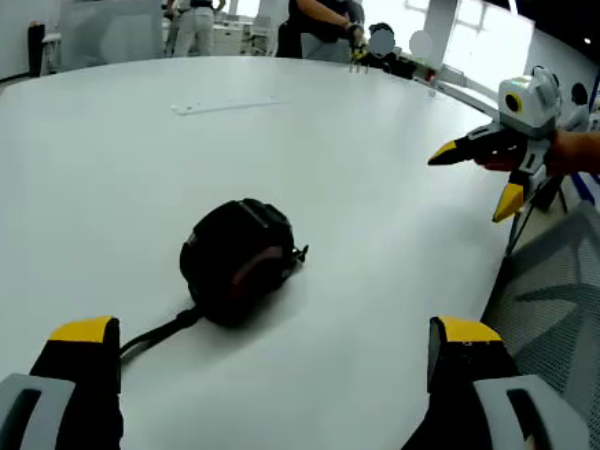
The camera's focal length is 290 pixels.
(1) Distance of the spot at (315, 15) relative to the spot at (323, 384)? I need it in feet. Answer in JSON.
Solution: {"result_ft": 5}
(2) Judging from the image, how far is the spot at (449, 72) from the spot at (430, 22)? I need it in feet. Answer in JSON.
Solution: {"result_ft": 4}
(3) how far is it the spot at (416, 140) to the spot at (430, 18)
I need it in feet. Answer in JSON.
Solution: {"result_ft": 18}
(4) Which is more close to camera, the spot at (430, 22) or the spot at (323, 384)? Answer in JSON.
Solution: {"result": "spot at (323, 384)"}
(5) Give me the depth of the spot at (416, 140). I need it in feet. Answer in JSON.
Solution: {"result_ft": 2}
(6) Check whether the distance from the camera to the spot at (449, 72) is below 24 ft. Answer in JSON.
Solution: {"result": true}
